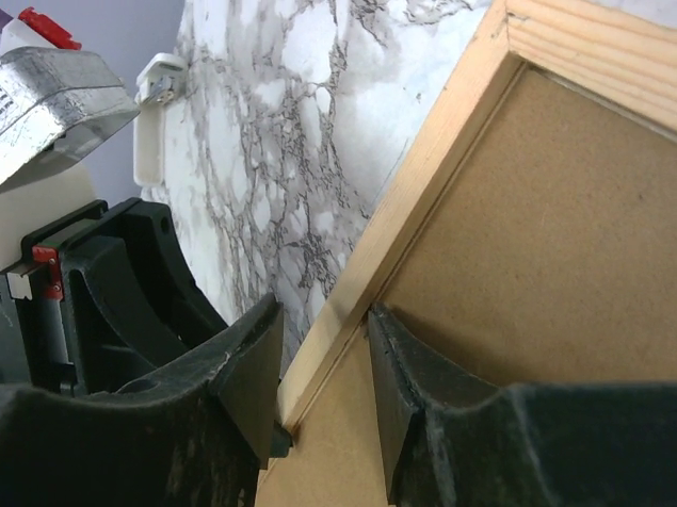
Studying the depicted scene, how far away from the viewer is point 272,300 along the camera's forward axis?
0.145 m

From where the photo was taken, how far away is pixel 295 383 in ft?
0.596

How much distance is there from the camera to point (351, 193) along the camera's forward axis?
18.7cm

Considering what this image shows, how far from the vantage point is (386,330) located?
111 millimetres

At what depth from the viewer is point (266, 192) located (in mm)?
254

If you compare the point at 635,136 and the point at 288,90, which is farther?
the point at 288,90

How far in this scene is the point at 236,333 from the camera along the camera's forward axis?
0.354 feet

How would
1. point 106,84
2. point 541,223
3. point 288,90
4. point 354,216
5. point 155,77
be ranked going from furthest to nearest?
point 155,77 → point 288,90 → point 354,216 → point 106,84 → point 541,223

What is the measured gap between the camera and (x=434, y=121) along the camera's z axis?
0.409 ft

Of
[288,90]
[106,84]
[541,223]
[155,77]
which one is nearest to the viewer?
[541,223]

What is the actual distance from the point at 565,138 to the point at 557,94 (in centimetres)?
1.2

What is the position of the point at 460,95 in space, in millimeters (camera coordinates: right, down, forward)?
(34, -45, 117)

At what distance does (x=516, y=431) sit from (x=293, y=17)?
0.826ft

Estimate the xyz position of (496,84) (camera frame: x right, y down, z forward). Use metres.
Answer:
(0.042, -0.045, 0.111)

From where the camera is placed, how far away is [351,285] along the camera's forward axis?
15.5 cm

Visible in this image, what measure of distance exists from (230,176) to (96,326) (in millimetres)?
170

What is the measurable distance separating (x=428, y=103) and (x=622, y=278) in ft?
0.297

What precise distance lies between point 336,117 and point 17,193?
12.9 centimetres

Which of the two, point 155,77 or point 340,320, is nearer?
point 340,320

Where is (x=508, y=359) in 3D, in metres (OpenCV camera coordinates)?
(0.046, 0.029, 0.113)

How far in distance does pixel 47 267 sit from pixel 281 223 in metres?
0.119

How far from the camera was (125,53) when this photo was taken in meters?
0.467

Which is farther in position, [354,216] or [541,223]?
[354,216]
